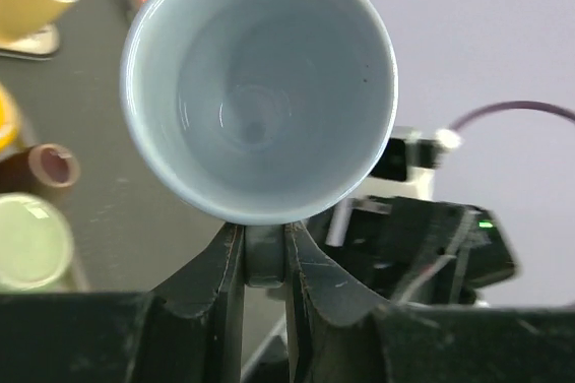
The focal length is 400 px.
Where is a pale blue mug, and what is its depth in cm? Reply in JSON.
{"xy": [260, 67], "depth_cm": 15.5}
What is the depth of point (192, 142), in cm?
14.9
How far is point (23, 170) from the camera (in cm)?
32.2
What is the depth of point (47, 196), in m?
0.334
